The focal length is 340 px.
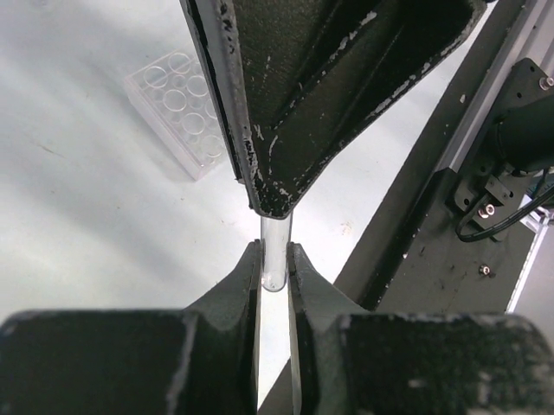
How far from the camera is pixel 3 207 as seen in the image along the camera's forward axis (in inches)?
8.29

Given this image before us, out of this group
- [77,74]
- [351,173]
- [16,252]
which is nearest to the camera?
[16,252]

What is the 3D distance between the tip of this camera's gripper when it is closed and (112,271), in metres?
0.14

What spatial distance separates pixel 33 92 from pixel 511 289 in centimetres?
42.6

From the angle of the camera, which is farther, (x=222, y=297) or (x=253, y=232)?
(x=253, y=232)

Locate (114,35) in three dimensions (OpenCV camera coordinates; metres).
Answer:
(-0.120, -0.127, 0.244)

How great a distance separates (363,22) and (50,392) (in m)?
0.10

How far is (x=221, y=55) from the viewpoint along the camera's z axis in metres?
0.07

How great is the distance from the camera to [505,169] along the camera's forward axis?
1.055ft

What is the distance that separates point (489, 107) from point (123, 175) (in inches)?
13.86

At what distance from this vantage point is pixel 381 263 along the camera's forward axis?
0.29 m

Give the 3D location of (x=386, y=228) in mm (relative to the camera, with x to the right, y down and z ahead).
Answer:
(94, 16, 297)

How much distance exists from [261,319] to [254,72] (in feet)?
0.67

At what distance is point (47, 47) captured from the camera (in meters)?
0.23

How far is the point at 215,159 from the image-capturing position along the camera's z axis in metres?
0.25

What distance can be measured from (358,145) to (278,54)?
225 mm

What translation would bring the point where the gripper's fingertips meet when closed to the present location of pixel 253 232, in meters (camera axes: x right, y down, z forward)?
(-0.018, -0.001, 0.107)

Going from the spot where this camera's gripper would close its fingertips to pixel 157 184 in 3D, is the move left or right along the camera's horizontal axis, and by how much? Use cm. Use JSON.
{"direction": "left", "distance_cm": 8.5}

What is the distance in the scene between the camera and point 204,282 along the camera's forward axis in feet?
0.79

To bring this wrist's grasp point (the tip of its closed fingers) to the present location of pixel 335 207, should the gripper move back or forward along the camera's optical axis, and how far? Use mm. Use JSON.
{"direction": "forward", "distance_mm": 131}

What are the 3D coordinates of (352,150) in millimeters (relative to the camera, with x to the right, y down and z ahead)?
(63, -51, 293)

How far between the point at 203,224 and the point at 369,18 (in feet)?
0.62

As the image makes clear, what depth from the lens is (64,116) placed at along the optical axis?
8.95 inches

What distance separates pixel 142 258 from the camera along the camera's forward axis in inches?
9.09

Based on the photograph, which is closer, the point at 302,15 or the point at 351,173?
the point at 302,15

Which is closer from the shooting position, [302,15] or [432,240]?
[302,15]

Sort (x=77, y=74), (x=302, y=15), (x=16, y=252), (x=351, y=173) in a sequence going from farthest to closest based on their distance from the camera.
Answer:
(x=351, y=173)
(x=77, y=74)
(x=16, y=252)
(x=302, y=15)
